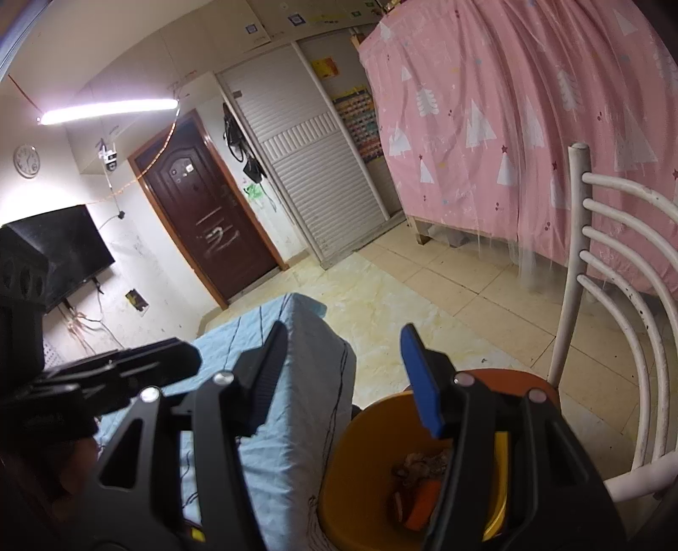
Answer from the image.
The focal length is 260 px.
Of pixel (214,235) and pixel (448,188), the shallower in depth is pixel (448,188).
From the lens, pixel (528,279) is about 1.0 meters away.
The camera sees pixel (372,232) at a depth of 2.4 meters.
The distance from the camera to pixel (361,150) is 2.2 meters.
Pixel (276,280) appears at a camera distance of 2.7 meters.
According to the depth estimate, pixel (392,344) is 1.3 meters from the camera.
